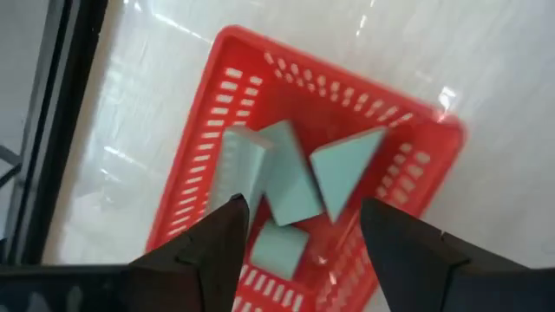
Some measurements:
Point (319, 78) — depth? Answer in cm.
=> 13.9 cm
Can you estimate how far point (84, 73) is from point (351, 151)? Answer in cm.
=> 21.7 cm
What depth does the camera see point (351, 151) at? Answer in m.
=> 0.149 m
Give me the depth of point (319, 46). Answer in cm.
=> 17.3 cm
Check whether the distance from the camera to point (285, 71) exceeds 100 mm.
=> yes
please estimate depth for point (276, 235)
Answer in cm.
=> 17.9 cm
